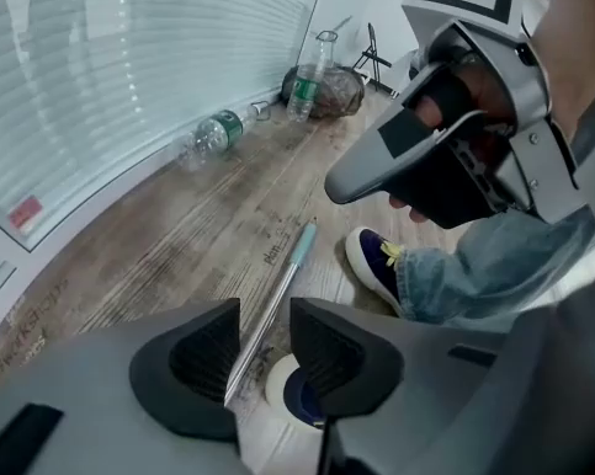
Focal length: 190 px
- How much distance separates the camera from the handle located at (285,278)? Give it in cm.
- Approx. 28.5 cm.
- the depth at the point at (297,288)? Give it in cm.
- Approx. 29.0 cm.
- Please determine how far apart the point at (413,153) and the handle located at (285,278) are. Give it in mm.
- Approx. 241 mm.
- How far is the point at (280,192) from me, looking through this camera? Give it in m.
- Approx. 0.385 m.
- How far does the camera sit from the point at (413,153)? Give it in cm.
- Approx. 8.3 cm.
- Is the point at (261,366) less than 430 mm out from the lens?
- Yep.
